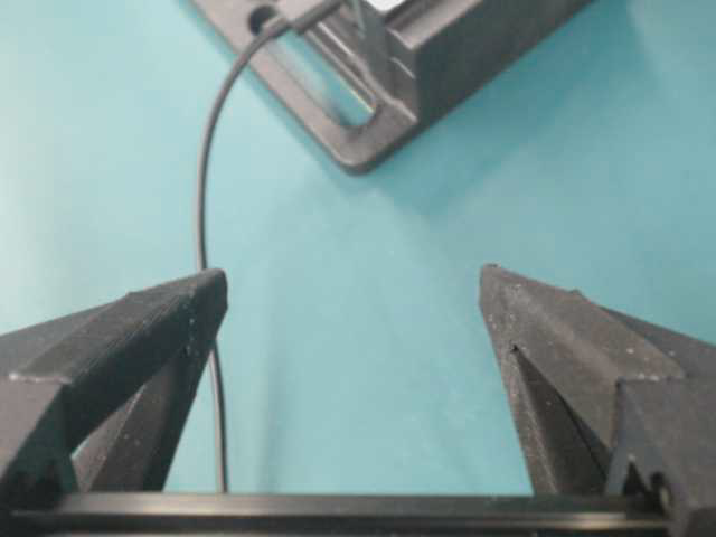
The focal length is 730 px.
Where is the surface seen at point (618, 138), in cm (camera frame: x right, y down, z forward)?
(10.2, -5.4, 28.1)

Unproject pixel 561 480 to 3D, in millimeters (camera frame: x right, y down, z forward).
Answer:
(34, 33, 119)

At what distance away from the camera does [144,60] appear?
0.34 meters

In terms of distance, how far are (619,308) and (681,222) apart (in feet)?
0.14

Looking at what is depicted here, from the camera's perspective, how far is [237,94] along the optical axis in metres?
0.32

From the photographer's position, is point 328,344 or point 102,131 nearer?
point 328,344

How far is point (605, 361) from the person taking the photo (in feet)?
0.30

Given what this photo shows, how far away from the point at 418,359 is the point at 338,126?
0.10 meters

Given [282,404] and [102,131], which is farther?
[102,131]

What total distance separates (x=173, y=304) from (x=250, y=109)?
0.21 meters

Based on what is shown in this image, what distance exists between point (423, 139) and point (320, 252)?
0.209 feet

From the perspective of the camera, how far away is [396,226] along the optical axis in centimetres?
28.3

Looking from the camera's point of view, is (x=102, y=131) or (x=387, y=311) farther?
(x=102, y=131)

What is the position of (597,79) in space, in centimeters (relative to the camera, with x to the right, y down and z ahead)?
(9.8, -8.0, 29.1)

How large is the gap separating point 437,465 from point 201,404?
3.45 inches

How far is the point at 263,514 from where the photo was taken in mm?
73

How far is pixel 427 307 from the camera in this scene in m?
0.27

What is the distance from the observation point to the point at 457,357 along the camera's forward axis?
258 millimetres

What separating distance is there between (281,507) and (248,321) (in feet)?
0.67

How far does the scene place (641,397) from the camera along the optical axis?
0.08 m

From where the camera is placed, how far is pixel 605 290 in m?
0.26
